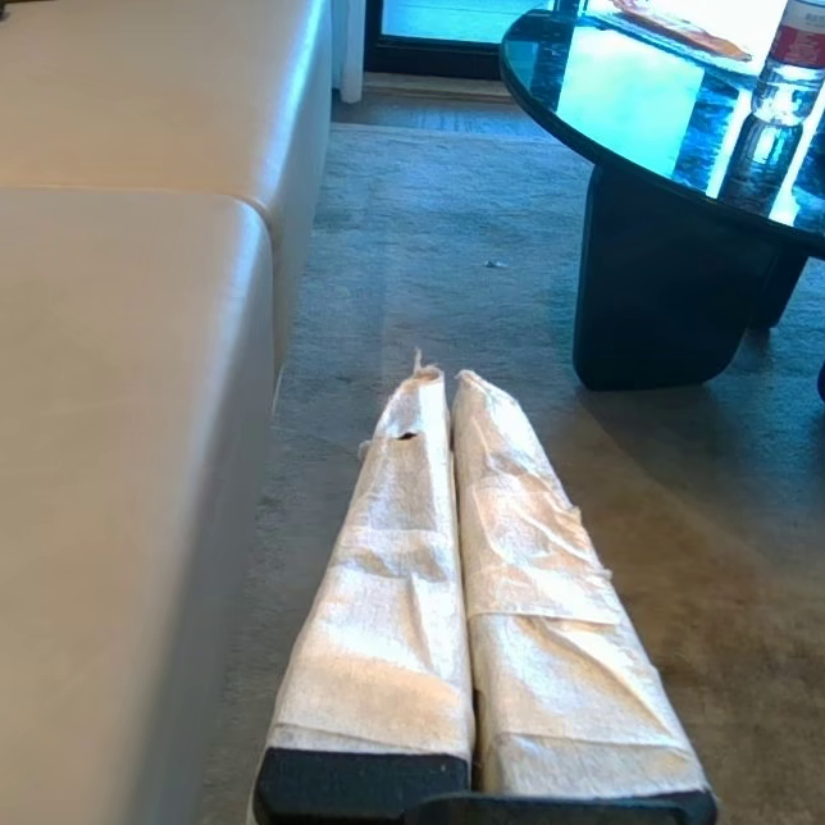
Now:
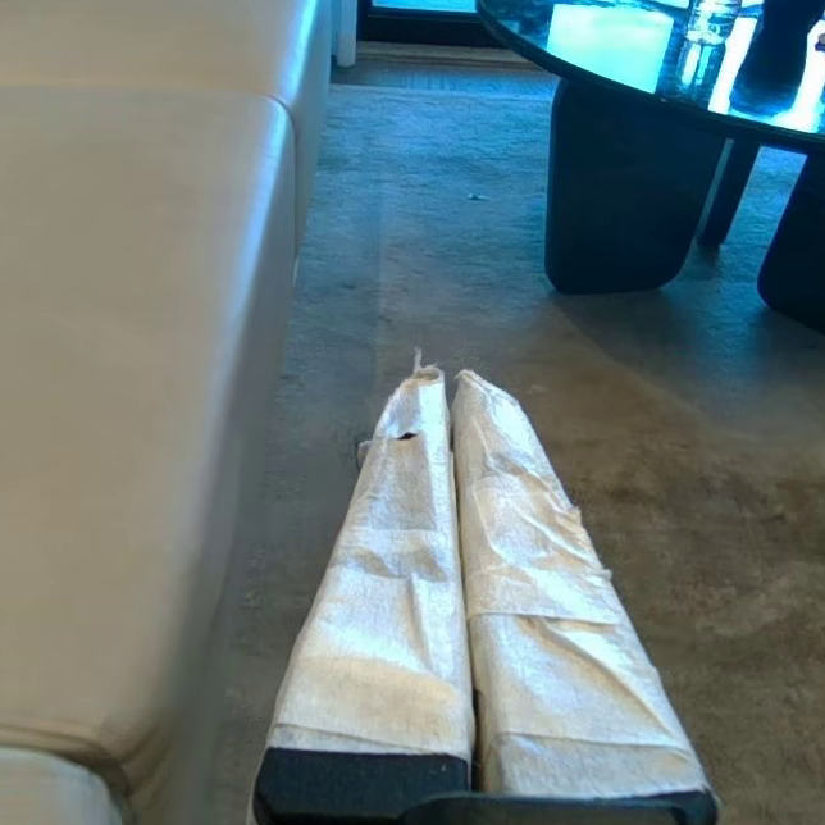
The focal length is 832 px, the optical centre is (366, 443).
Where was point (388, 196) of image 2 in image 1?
[393, 263]
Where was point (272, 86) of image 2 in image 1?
[248, 184]
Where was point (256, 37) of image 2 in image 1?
[233, 111]
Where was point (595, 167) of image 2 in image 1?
[636, 257]
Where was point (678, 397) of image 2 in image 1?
[730, 533]
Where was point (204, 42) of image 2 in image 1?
[167, 119]
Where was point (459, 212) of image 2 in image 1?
[473, 283]
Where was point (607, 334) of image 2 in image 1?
[645, 446]
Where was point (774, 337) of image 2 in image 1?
out of view
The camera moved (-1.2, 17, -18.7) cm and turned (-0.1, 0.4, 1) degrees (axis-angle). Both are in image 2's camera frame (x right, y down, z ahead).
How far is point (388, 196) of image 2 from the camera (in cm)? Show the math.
In image 1: (393, 263)
Lens distortion: small
With the camera's turn undone = (393, 263) rotated by (0.1, -0.4, -1) degrees = (384, 261)
Parallax in y = 261 - 196 = 65 px
Pixels from centre = 261 - 443 = -182 px
Depth = (focal length * move down - pixels from centre * move ahead) / parallax = (832 * 17 - (-182) * (-18.7)) / 65 = (14144 - 3403.4) / 65 = 10740.6 / 65 = 165.2 cm
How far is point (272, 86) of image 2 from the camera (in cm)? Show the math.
In image 1: (248, 184)
Lens distortion: small
With the camera's turn undone = (248, 184) rotated by (0.1, -0.4, -1) degrees = (237, 184)
Parallax in y = 184 - 86 = 98 px
Pixels from centre = 184 - 443 = -259 px
Depth = (focal length * move down - pixels from centre * move ahead) / parallax = (832 * 17 - (-259) * (-18.7)) / 98 = (14144 - 4843.3) / 98 = 9300.7 / 98 = 94.9 cm
